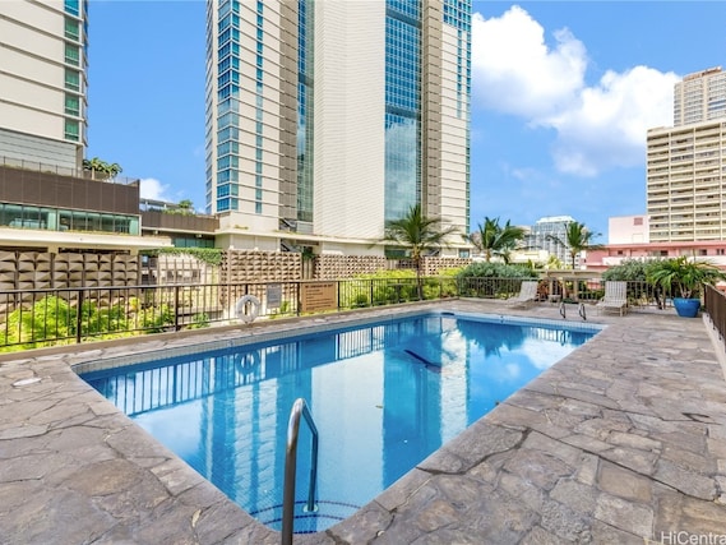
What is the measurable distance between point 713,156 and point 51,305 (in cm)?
8531

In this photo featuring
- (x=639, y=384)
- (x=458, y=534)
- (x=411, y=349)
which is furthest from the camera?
(x=411, y=349)

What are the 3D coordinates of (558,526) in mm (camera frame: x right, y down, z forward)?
(995, 1295, 1872)

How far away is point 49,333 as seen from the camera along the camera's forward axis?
711cm

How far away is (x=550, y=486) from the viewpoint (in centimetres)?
222

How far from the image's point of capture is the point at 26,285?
15.3 m

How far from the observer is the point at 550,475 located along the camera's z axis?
2345mm

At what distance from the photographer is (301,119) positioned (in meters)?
31.0

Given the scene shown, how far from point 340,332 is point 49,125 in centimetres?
2683

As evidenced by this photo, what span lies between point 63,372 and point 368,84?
3300 cm

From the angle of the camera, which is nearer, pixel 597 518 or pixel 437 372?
pixel 597 518

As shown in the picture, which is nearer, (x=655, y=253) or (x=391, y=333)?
(x=391, y=333)

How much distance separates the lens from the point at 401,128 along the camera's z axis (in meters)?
35.1

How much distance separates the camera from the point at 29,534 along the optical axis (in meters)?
1.78

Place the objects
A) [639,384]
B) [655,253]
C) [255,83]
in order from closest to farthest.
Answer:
[639,384]
[255,83]
[655,253]

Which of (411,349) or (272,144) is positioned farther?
(272,144)

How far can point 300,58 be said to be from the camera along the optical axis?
101ft

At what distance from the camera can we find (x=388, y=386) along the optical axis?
18.4ft

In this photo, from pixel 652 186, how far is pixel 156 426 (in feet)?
279

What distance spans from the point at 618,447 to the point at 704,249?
49722 mm

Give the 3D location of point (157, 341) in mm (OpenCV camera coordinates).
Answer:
(-3703, 1236, 6474)

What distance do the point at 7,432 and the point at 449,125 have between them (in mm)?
40341

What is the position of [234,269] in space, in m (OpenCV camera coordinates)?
(-8.45, -0.18, 23.60)
